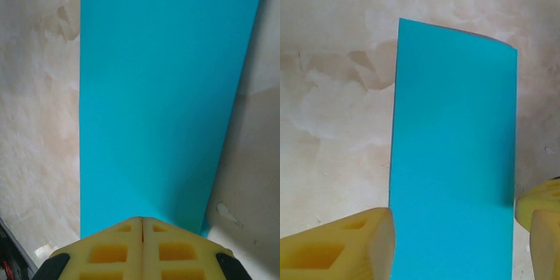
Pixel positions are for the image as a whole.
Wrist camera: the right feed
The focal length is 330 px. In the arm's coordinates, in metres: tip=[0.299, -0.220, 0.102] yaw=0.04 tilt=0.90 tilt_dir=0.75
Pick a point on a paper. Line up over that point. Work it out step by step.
Paper: at (453, 162)
Where the gripper would land: (335, 186)
Offset right in the picture: about 0.074 m
Offset up in the picture: about 0.007 m
Picture right, in the arm's axes = (cos(yaw), sin(yaw)) = (cos(0.04), sin(0.04)) = (0.999, 0.040)
Picture up, in the arm's axes = (-sin(yaw), cos(yaw)) = (-0.040, 0.999)
Move = offset right * picture right + offset up * picture up = 0.074 * (0.999, 0.040) + 0.007 * (-0.040, 0.999) = (0.074, 0.010) m
New position = tip + move = (0.299, -0.220) + (0.074, 0.010) = (0.373, -0.210) m
Distance to move = sqrt(0.074^2 + 0.010^2) = 0.075 m
Lined up before the move (within 0.02 m)? 0.075 >= 0.02, so no
